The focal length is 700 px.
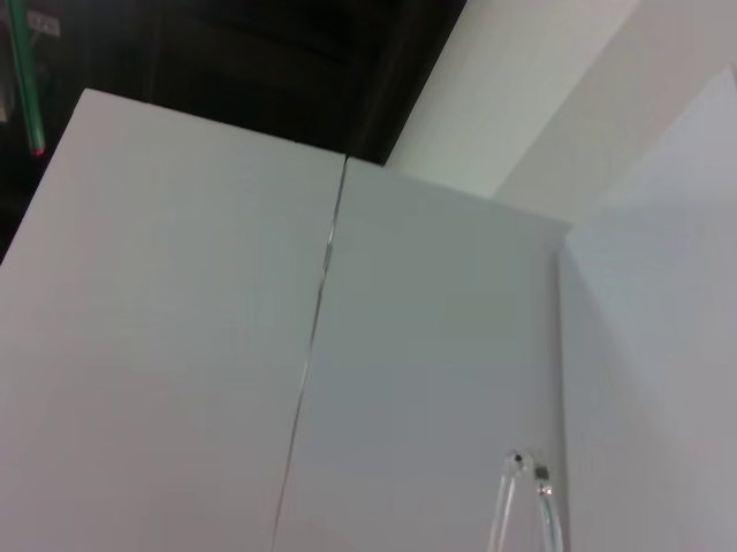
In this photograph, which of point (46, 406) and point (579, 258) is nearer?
point (46, 406)

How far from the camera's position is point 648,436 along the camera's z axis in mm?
767

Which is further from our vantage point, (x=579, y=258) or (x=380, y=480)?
(x=579, y=258)

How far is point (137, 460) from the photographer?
31.46 inches

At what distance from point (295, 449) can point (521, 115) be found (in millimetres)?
1055

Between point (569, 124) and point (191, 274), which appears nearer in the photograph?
point (191, 274)

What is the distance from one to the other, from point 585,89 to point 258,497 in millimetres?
954

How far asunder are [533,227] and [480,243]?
0.335 ft

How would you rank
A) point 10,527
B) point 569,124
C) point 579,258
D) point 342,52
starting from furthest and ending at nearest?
point 342,52 → point 569,124 → point 579,258 → point 10,527

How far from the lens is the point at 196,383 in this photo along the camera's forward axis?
0.854 metres

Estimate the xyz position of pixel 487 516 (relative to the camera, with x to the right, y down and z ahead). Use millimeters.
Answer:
(139, 298, 873)

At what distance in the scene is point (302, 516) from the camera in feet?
2.675

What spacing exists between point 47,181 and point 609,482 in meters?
0.796

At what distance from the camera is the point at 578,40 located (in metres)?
1.400

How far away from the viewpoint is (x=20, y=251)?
871mm

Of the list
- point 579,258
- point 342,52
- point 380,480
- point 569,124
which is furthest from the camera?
point 342,52

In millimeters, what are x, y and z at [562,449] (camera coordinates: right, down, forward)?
(251, 230, 944)

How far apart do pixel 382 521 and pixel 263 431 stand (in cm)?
17.9

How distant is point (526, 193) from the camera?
147.9cm

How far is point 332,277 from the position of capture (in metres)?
0.963

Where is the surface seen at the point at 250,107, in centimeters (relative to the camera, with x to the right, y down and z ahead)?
(-61.3, -83.5, 341.2)

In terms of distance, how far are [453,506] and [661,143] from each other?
1.706ft

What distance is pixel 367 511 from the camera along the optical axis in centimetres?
83.8
